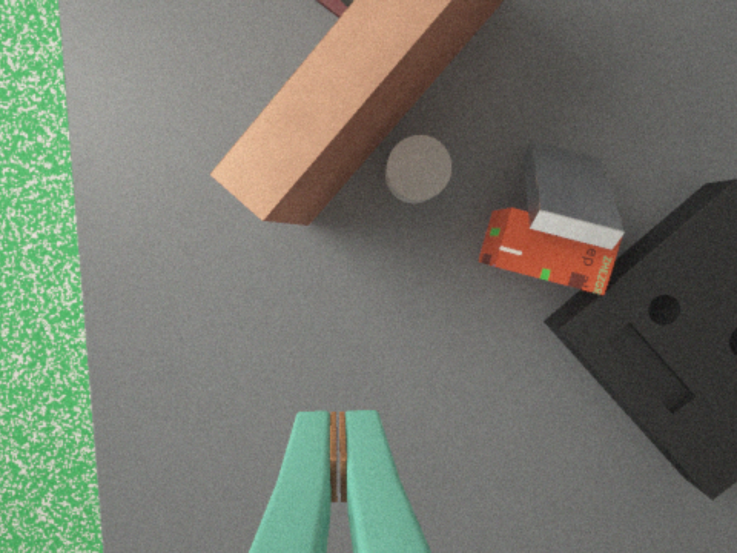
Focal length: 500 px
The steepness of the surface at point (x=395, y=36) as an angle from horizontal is 0°.
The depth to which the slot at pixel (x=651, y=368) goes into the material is 0.6 cm.
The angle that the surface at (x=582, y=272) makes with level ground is 0°.
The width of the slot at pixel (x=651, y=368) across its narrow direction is 1.7 cm.
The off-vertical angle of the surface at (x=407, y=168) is 90°.
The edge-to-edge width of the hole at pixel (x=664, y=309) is 1.8 cm.
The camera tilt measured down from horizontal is 85°.
